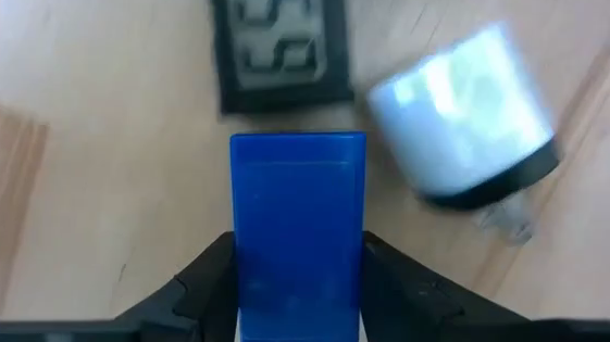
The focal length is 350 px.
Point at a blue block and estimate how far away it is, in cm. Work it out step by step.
Location: (297, 171)
Opposite edges: (236, 241), (361, 239)
Size in pixels = √((361 − 236)² + (241 − 239)²) = 125 px
Actual size ≈ 3.3 cm
Distance from the camera = focal length × actual size / size in pixels = 350 × 3.3 / 125 = 9.2 cm
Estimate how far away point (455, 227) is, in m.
0.108
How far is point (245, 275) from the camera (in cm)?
9.4
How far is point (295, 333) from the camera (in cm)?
9.8
